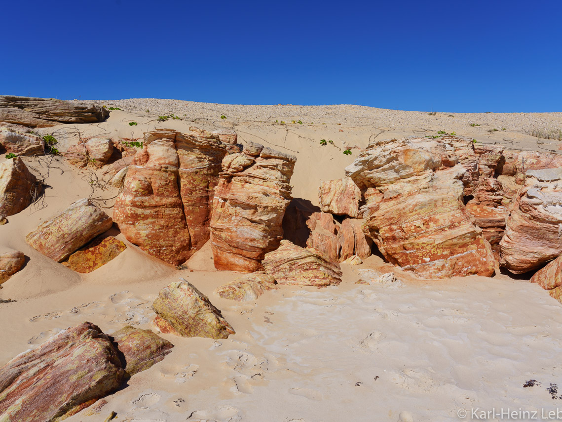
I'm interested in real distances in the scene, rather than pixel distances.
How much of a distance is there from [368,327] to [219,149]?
519 centimetres

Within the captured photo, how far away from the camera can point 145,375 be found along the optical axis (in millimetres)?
3191

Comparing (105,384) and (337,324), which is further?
(337,324)

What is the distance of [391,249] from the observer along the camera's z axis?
20.7ft

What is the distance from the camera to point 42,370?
299 centimetres

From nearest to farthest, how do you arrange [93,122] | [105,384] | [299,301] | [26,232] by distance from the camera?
[105,384] → [299,301] → [26,232] → [93,122]

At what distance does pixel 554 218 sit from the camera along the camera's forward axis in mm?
4743

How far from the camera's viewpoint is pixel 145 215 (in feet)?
21.2

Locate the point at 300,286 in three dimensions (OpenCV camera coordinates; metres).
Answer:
(0.38, 1.45, 5.66)

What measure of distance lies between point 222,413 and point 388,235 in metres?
4.82

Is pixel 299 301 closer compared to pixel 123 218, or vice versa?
pixel 299 301

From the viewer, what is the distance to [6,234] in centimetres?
588

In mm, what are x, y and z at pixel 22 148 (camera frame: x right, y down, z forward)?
(-6659, -1603, 7935)

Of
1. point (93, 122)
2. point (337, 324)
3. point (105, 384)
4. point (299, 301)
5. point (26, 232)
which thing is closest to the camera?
point (105, 384)

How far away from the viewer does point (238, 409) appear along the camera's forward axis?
262cm

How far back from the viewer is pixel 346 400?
2711 millimetres

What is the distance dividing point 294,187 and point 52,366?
28.9 ft

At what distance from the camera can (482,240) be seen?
18.8 ft

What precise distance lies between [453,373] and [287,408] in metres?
1.75

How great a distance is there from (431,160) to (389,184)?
103 cm

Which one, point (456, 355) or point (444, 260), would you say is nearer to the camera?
point (456, 355)

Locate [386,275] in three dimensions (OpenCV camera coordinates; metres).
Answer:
(2.07, 1.27, 5.75)

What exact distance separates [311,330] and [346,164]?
9478 millimetres
